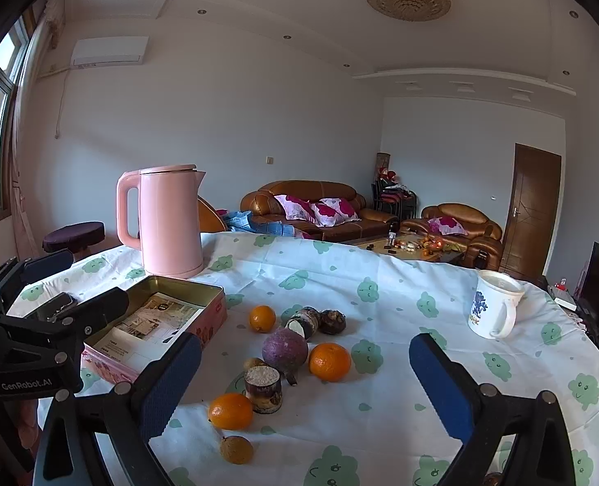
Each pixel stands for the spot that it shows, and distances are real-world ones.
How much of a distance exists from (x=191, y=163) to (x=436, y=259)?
252.6 centimetres

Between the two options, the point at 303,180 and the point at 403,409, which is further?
the point at 303,180

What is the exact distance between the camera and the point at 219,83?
7.667 feet

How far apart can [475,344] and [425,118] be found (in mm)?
4707

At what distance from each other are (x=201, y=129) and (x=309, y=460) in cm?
285.2

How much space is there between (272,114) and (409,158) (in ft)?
8.74

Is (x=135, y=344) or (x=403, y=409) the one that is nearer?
(x=403, y=409)

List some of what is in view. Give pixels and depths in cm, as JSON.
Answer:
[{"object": "white mug", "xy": [494, 309], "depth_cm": 30.1}, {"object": "tablecloth", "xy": [383, 266], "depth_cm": 49.3}, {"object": "small brown fruit", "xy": [236, 449], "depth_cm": 14.2}, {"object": "purple round fruit", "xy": [283, 349], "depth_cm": 24.3}]

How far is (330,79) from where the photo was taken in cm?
334.1

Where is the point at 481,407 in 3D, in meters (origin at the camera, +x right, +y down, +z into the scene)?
(0.057, 0.050, 0.050)

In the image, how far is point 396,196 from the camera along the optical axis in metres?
3.88

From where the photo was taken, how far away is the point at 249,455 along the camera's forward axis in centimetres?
14.2

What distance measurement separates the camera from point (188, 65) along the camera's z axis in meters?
2.03

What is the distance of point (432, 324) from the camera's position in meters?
0.36

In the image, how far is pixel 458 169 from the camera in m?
3.50

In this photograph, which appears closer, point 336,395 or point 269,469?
point 269,469

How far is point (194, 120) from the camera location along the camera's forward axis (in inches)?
90.54

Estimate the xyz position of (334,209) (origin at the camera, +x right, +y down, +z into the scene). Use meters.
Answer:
(0.425, -0.417, 3.057)
